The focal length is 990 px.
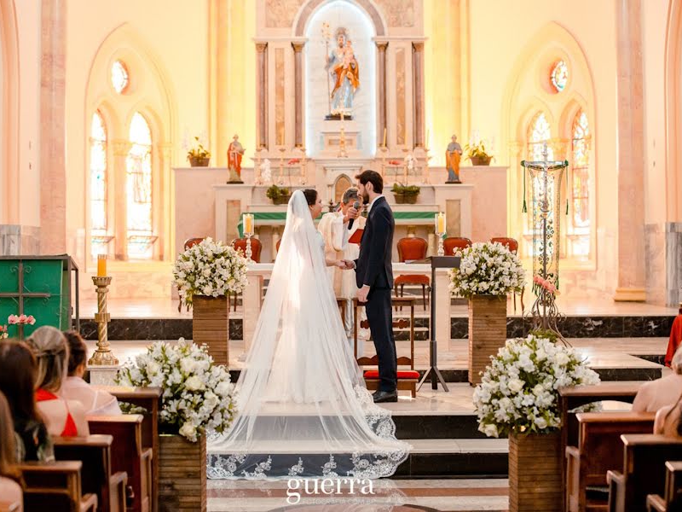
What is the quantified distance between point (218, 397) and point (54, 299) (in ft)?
11.2

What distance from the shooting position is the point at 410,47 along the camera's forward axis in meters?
18.6

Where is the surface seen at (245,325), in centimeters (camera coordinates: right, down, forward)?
(-99, 71, 1012)

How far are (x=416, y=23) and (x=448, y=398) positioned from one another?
11.9 meters

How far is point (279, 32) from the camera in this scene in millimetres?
18614

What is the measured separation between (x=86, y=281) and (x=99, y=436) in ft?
43.3

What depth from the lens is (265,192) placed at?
16878 mm

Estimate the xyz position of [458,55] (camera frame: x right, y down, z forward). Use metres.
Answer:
(2.37, -4.04, 19.93)

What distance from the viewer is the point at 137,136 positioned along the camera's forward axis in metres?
19.4

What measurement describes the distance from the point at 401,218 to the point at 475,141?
3584 millimetres

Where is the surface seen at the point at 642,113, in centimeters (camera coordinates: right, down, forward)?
(474, -225, 1554)

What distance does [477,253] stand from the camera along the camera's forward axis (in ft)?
28.5

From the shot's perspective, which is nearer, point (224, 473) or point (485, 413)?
point (485, 413)

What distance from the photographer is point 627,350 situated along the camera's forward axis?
1081 cm

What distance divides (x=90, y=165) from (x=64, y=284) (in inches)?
404

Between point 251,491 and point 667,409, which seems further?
point 251,491

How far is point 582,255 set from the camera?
60.4ft

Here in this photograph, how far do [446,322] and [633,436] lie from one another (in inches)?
236

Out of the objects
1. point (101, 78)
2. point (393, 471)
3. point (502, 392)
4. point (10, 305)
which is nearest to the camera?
point (502, 392)

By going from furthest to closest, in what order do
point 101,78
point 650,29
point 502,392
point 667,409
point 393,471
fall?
point 101,78
point 650,29
point 393,471
point 502,392
point 667,409

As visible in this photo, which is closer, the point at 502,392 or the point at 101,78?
the point at 502,392

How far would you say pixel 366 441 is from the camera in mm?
6756

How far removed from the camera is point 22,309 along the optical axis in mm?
8285
